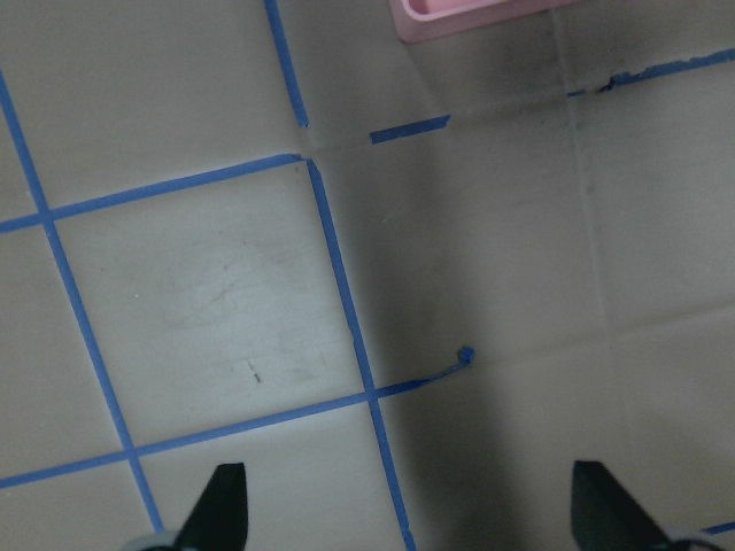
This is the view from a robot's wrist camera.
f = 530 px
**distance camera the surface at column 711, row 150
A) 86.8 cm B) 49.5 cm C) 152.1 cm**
B

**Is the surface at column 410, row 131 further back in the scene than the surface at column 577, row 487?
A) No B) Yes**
B

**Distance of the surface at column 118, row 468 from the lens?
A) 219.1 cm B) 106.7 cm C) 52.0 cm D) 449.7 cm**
C

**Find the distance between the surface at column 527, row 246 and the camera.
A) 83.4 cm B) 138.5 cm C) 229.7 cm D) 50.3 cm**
D

